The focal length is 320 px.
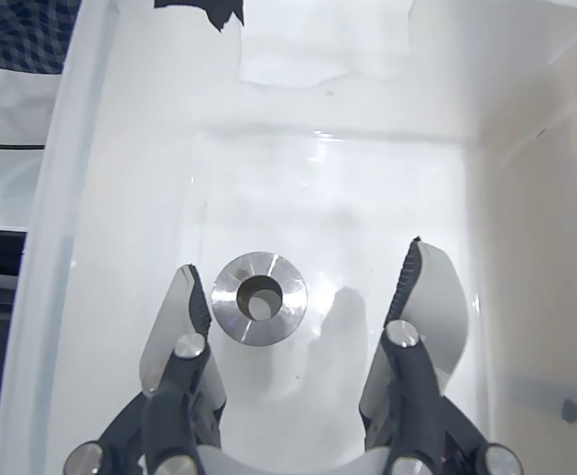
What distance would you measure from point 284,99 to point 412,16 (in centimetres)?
7.5

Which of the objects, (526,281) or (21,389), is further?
(526,281)

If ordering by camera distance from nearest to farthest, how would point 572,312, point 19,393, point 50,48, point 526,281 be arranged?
point 19,393 < point 572,312 < point 526,281 < point 50,48

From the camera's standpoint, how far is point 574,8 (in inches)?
4.43

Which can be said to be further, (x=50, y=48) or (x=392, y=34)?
(x=50, y=48)

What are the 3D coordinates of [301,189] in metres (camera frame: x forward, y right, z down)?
(0.194, 0.006, -0.029)

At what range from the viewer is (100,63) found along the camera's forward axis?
0.11 meters

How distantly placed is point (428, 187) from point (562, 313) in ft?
0.33

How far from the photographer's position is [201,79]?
0.550 feet

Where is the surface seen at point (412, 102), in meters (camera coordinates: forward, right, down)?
(0.173, 0.066, -0.074)

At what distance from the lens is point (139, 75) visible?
5.74 inches

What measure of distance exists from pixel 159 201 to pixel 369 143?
13.0 centimetres

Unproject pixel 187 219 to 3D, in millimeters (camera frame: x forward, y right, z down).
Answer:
(188, -60, -10)

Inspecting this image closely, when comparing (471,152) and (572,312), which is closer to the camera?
(572,312)

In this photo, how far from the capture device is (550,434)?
11.9 centimetres

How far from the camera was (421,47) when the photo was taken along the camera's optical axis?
0.14 m

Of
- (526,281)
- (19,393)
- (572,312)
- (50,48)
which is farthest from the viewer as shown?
(50,48)

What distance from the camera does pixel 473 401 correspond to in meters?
0.16

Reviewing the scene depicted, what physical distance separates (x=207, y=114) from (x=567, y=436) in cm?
23.8

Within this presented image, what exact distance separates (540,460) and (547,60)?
18.1 cm

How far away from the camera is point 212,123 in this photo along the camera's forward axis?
0.20 meters

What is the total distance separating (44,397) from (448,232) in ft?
0.65

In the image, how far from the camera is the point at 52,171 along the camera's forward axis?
0.09m
